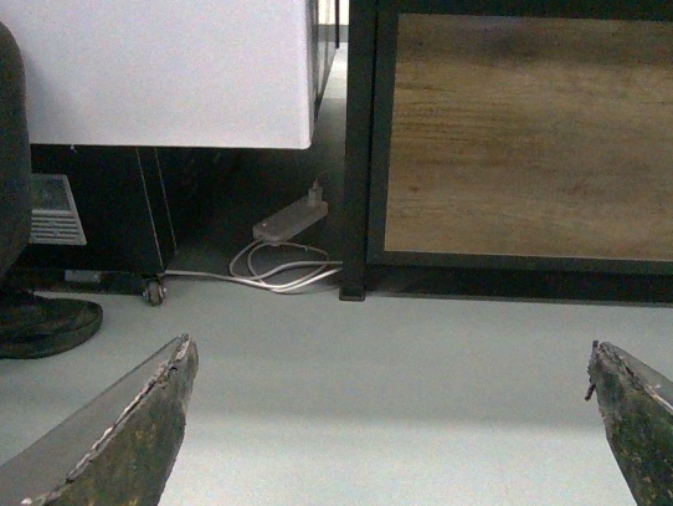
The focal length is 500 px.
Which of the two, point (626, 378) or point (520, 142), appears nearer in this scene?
point (626, 378)

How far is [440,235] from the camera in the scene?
0.903 metres

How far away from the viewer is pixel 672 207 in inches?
33.34

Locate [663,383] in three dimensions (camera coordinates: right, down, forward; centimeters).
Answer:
(5.6, 2.2, 8.2)

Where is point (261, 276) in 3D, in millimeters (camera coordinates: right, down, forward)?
(-154, 48, 1024)

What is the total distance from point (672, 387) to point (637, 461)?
0.014 meters

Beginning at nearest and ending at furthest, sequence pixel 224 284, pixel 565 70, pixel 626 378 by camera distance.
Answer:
pixel 626 378 → pixel 565 70 → pixel 224 284

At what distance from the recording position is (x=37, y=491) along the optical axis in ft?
0.199

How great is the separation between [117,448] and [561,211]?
0.905m

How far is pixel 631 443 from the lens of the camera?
0.280 feet

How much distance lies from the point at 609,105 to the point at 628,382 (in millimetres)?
808

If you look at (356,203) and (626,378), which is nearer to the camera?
(626,378)

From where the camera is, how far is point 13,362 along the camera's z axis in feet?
2.791

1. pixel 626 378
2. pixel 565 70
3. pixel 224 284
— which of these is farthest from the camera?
pixel 224 284

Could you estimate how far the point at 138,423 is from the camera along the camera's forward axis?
0.252 feet

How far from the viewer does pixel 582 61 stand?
0.729 m

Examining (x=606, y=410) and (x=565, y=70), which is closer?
(x=606, y=410)

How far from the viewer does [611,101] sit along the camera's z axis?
2.473 ft

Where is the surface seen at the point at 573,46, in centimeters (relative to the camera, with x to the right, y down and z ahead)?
(35.6, -31.0, 73.0)

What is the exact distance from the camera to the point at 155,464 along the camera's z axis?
0.084 m

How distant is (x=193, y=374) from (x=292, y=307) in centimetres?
86.0

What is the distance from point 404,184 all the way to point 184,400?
2.582ft

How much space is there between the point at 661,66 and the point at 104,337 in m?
1.024
